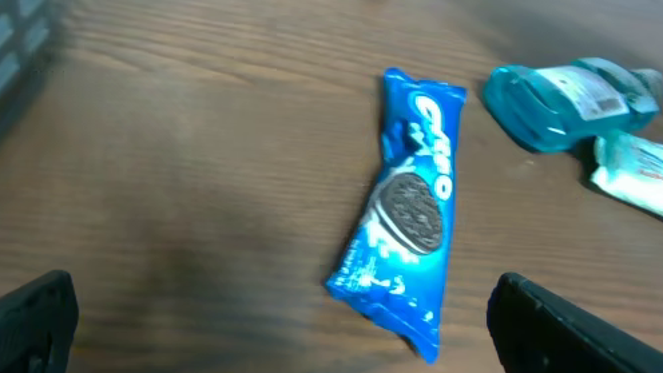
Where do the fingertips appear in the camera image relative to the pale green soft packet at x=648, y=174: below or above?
Below.
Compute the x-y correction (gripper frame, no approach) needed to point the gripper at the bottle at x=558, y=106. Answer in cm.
Right 20.6 cm; down 4.4 cm.
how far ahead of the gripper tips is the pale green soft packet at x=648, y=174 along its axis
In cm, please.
19.2 cm.
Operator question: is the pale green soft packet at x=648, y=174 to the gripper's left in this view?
Nope.
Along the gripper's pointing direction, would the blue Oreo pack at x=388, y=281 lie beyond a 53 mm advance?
Yep.
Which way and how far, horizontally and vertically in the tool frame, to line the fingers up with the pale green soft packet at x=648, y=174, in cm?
Right 26.1 cm; down 8.1 cm.
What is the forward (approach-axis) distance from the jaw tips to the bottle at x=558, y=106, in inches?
8.9 in.
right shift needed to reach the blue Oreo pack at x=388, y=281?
Yep.
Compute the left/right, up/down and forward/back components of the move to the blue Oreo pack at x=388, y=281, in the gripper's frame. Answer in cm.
Right 5.4 cm; down 8.3 cm; forward 9.0 cm.
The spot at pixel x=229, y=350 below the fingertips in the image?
Yep.
